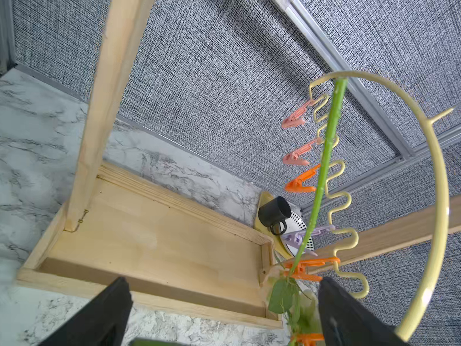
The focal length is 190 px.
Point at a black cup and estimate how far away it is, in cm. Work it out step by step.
Location: (274, 212)
Edge pixels: (263, 225), (290, 208)
Apparent size = sqrt((290 - 263)^2 + (225 - 208)^2) = 32 px
True size ≈ 11.2 cm
Depth = focal length * true size / apparent size = 190 * 11.2 / 32 = 66.5 cm
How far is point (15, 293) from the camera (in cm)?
29.5
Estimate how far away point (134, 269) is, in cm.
40.4
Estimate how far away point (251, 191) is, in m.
0.788
